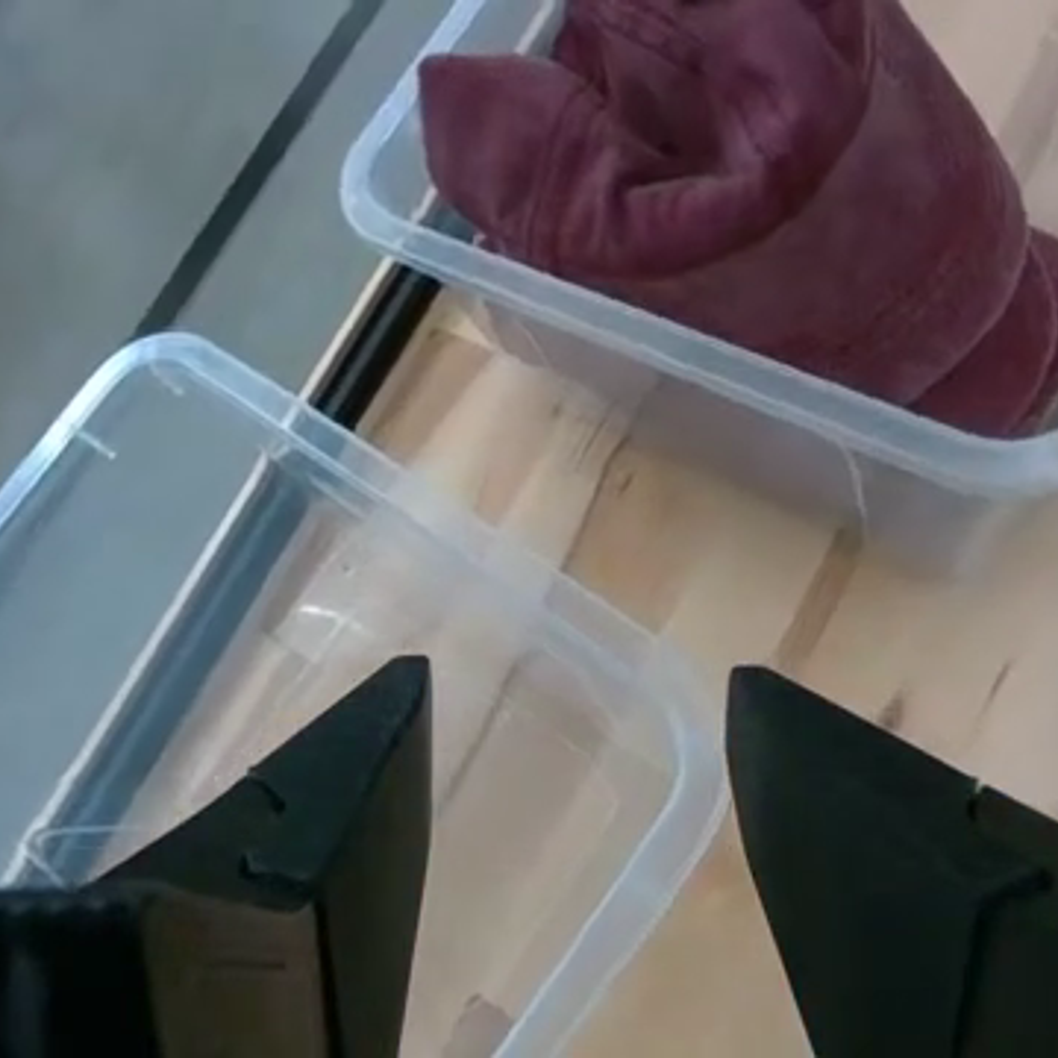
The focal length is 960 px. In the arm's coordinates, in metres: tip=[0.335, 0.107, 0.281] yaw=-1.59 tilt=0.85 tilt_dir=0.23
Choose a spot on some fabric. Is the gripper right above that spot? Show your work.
Fabric: pixel (736, 163)
Going straight down, the gripper lands at: (704, 861)
Error right in the image ≈ 0.029 m
Error up in the image ≈ 0.205 m
Image right, in the arm's axes = (cos(yaw), sin(yaw)) = (cos(-1.59), sin(-1.59)) = (-0.019, -1.000)
Image up, in the arm's axes = (-sin(yaw), cos(yaw)) = (1.000, -0.019)
Move = error right * image right + error up * image up = 0.029 * (-0.019, -1.000) + 0.205 * (1.000, -0.019) = (0.204, -0.033) m
Target = tip + move = (0.335, 0.107) + (0.204, -0.033) = (0.539, 0.074) m
Length of the move = sqrt(0.204^2 + (-0.033)^2) = 0.207 m
Lined up (within 0.02 m)? 0.207 >= 0.02, so no
